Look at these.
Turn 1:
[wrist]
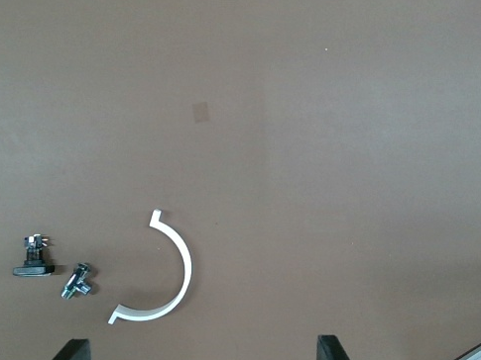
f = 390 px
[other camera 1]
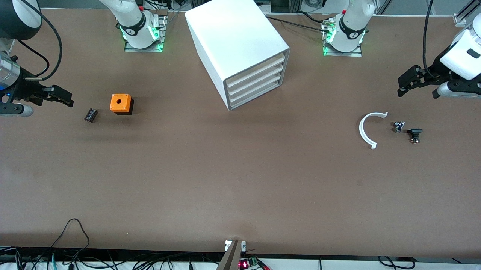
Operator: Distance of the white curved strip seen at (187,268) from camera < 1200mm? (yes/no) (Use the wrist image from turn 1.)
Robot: yes
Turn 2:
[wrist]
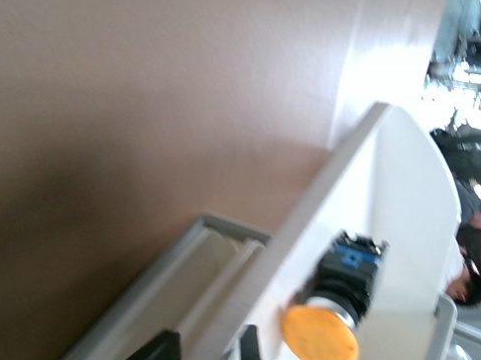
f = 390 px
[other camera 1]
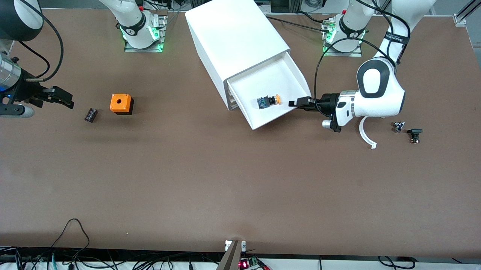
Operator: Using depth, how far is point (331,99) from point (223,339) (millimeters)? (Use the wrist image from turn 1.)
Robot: 417mm
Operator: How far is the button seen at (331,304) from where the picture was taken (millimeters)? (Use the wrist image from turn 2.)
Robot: 205mm
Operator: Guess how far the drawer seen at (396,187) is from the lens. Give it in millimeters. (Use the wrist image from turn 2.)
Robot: 293mm
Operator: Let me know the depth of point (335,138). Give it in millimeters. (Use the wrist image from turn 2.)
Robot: 808mm
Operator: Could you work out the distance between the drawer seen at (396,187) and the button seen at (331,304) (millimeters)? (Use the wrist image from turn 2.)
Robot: 128mm
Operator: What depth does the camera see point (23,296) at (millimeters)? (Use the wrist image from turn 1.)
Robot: 597mm
